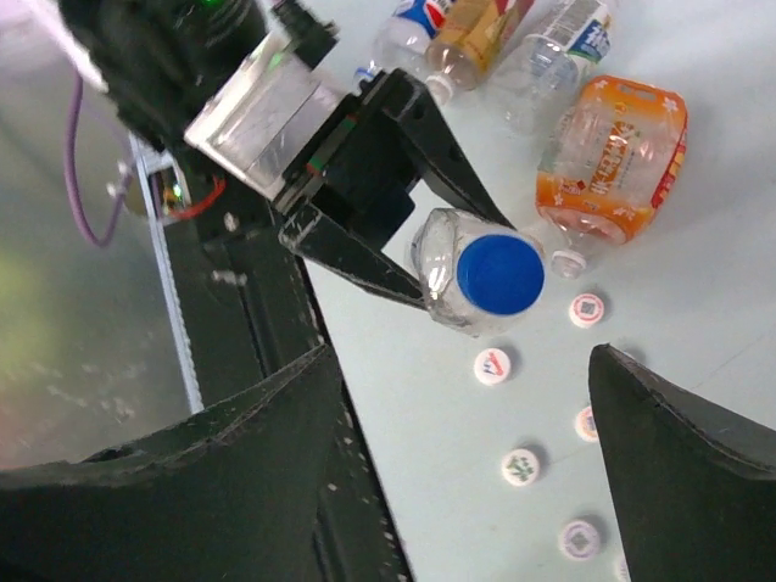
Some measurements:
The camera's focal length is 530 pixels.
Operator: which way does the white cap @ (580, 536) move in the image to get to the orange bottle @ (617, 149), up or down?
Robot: up
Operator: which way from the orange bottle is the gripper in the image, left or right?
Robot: left
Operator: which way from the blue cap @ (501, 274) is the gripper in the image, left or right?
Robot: left
